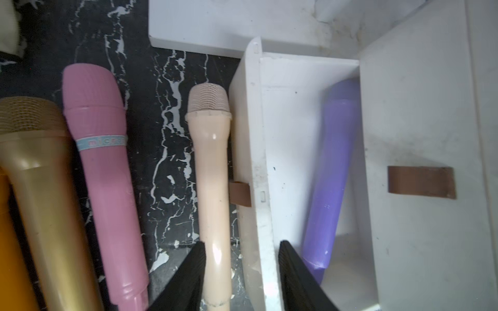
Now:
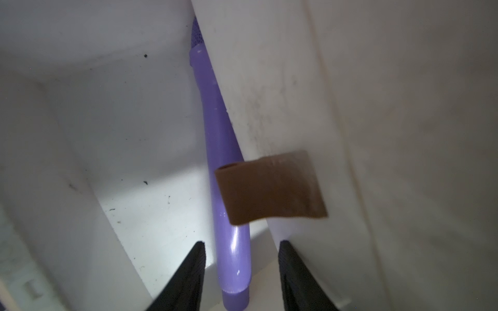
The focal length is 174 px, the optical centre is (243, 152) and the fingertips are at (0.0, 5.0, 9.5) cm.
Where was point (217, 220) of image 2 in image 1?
[317, 210]
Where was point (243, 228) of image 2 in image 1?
[334, 224]
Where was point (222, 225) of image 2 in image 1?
[323, 214]
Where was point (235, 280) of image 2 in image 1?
[322, 257]
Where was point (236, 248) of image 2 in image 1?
[329, 234]
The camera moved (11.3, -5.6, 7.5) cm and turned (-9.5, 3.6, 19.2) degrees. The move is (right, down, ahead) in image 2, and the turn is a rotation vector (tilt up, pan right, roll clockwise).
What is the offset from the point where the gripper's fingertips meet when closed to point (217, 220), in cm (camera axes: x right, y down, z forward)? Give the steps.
Match in image 1: (317, 210)
Lens distortion: small
Without the rotation = (317, 210) rotated by (9.5, -3.6, -19.2) degrees = (312, 155)
Parallax in x = 312 − 217 = 95 px
Pixels from centre = 312 − 243 = 69 px
Depth = (focal length × move right − pixels from centre × move ahead) / parallax = (174 × 11.3 − 69 × 7.5) / 95 = (1966.2 − 517.5) / 95 = 1448.7 / 95 = 15.2 cm
Right of the camera ≈ -2.3 cm
Down from the camera ≈ 5.6 cm
From the fingertips = (right, down, depth) − fingertips = (-2.3, 5.6, 15.2) − (0.0, 5.0, 9.5) = (-2.3, 0.6, 5.7) cm
Would closing now pinch that exact spot? no
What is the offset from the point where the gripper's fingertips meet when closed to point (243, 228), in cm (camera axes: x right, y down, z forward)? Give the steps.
Match in image 1: (334, 224)
Lens distortion: small
Without the rotation = (334, 224) rotated by (9.5, -3.6, -19.2) degrees = (330, 162)
Parallax in x = 330 − 243 = 87 px
Pixels from centre = 330 − 243 = 87 px
Depth = (focal length × move right − pixels from centre × move ahead) / parallax = (174 × 11.3 − 87 × 7.5) / 87 = (1966.2 − 652.5) / 87 = 1313.7 / 87 = 15.1 cm
Right of the camera ≈ 0.0 cm
Down from the camera ≈ 6.3 cm
From the fingertips = (right, down, depth) − fingertips = (0.0, 6.3, 15.1) − (0.0, 5.0, 9.5) = (0.0, 1.3, 5.6) cm
Would closing now pinch that exact spot? no
